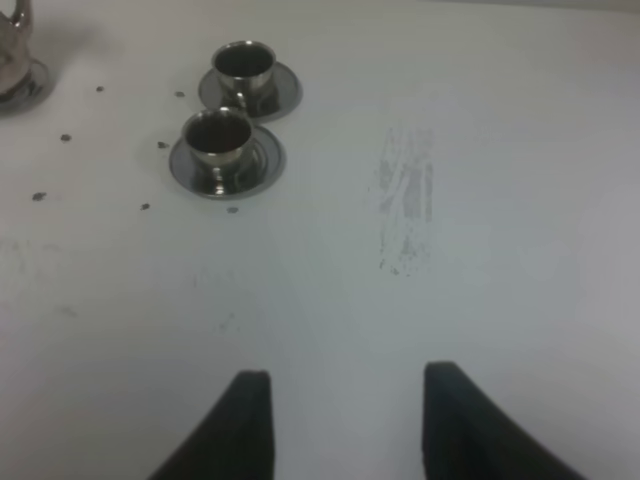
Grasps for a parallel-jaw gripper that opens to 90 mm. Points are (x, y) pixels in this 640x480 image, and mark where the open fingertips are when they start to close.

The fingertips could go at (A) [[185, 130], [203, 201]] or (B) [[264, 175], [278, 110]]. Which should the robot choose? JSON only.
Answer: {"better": "A", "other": "slips"}

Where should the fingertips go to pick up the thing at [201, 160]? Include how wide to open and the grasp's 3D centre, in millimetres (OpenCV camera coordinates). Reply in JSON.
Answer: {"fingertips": [[171, 165], [274, 150]], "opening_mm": 87, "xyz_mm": [-83, -71, 516]}

